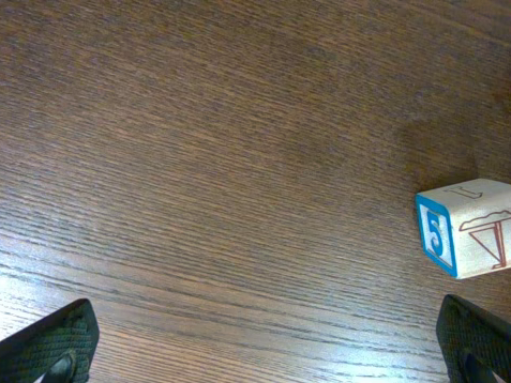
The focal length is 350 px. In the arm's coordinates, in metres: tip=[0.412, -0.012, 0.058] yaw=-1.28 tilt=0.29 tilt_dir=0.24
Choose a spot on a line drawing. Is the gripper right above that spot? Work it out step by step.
Line drawing: pixel (489, 223)
Where the gripper would land: (266, 241)
Error right in the image ≈ 0.082 m
Error up in the image ≈ 0.017 m
Image right, in the arm's axes = (cos(yaw), sin(yaw)) = (cos(-1.28), sin(-1.28)) = (0.287, -0.958)
Image up, in the arm's axes = (-sin(yaw), cos(yaw)) = (0.958, 0.287)
Move = error right × image right + error up × image up = 0.082 × (0.287, -0.958) + 0.017 × (0.958, 0.287) = (0.040, -0.074) m
Goal = tip + move = (0.412, -0.012) + (0.040, -0.074) = (0.452, -0.086) m
Length of the move = √(0.040² + (-0.074)²) = 0.084 m
Lined up (within 0.02 m)? 0.084 ≥ 0.02, so no
